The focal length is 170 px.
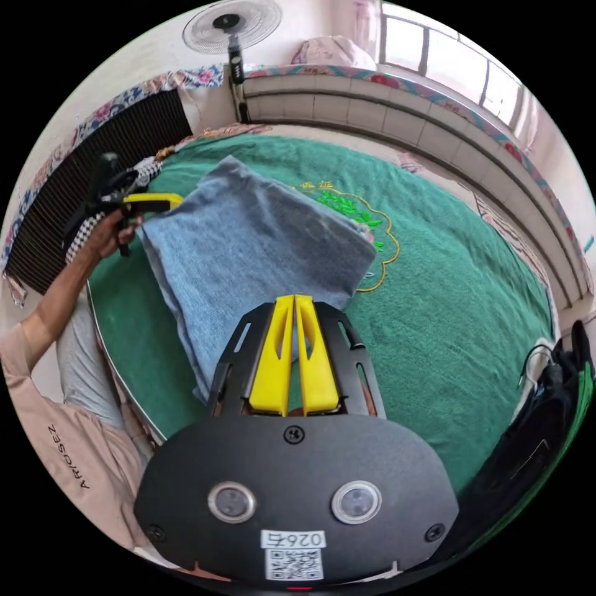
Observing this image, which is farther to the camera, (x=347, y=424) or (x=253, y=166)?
(x=253, y=166)

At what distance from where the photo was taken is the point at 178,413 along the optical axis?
0.578 ft

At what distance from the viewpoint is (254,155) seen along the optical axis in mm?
411

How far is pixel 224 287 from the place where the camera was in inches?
8.88

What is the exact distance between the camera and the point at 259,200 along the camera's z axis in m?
0.252

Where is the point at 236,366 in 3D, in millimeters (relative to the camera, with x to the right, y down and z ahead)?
(-28, 28, 72)

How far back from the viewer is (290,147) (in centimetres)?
40.0

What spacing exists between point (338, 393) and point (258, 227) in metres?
0.253

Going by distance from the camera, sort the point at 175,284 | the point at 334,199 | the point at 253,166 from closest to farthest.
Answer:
the point at 175,284
the point at 334,199
the point at 253,166

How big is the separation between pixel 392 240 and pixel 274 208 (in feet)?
0.667

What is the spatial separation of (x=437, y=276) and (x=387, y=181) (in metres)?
0.264

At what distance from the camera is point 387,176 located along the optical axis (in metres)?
0.333

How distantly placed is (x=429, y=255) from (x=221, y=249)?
1.134 ft

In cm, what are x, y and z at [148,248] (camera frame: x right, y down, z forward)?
(-25.8, -9.4, 22.3)

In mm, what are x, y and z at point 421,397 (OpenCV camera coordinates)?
(157, 121, 172)

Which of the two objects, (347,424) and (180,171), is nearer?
(347,424)

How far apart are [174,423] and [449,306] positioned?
17.51 inches

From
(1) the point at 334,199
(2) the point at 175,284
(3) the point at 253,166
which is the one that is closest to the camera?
(2) the point at 175,284

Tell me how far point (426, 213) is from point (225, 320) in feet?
1.444

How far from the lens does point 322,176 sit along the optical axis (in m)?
0.345

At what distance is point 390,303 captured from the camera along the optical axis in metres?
0.225

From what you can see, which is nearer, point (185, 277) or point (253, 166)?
point (185, 277)

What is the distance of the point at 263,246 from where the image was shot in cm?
24.2
